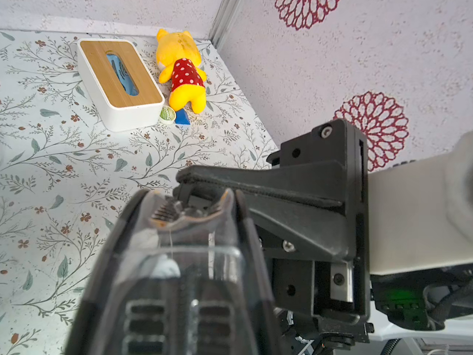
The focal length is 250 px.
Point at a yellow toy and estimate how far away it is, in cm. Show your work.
Position in the image: (178, 57)
Opposite edges: (177, 32), (185, 104)
Span in the image = √((185 - 177)² + (104 - 32)²) = 72 px
Physical span ≈ 18.1 cm
Depth = focal length · physical span / span in the image = 250 · 18.1 / 72 = 62.8 cm
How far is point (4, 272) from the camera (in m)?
0.336
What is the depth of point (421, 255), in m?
0.101
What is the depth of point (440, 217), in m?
0.096
